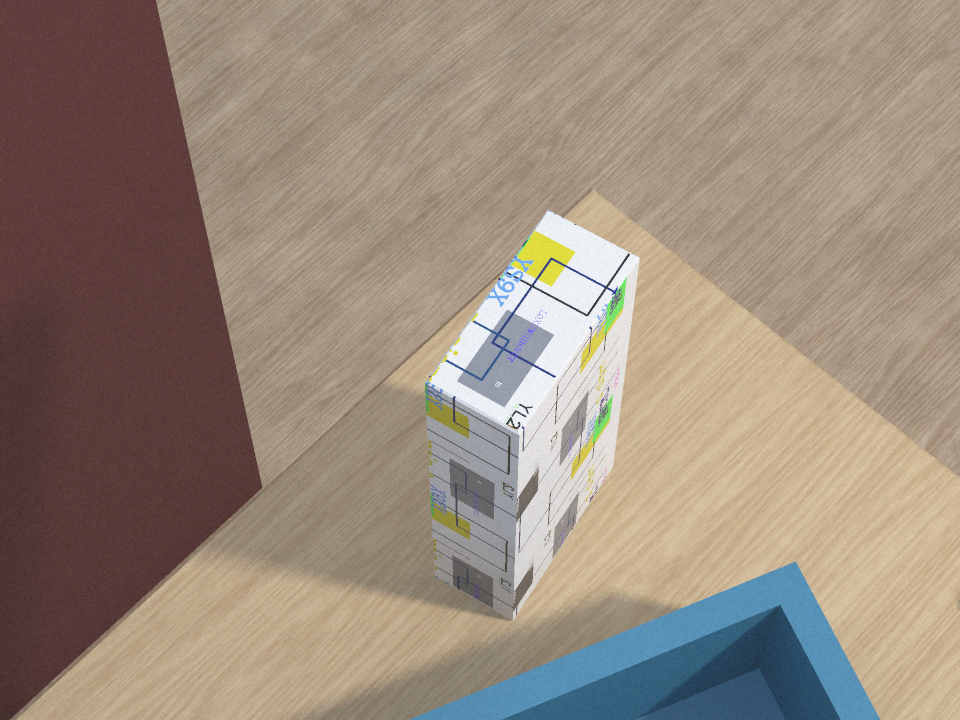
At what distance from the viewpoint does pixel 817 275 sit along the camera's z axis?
6.579 feet

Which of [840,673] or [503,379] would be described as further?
[840,673]

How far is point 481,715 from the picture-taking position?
0.807 m

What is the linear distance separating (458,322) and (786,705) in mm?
229

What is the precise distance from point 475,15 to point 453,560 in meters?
1.331

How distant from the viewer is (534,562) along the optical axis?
2.897ft

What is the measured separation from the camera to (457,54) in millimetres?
2123

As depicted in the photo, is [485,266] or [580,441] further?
[485,266]

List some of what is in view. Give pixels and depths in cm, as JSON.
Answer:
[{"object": "box", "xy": [528, 412], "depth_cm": 74.8}]

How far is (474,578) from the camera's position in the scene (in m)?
0.888

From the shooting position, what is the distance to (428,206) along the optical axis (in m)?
2.041

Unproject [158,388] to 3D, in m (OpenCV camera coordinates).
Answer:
(-0.242, 0.021, 1.619)

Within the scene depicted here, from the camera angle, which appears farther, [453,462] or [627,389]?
[627,389]

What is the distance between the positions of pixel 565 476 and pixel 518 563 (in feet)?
0.129

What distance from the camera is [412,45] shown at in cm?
212.8

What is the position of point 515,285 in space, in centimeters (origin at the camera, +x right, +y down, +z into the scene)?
(1.3, -2.7, 77.1)

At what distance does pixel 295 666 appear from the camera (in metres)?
0.895

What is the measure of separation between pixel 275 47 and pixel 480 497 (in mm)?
1379
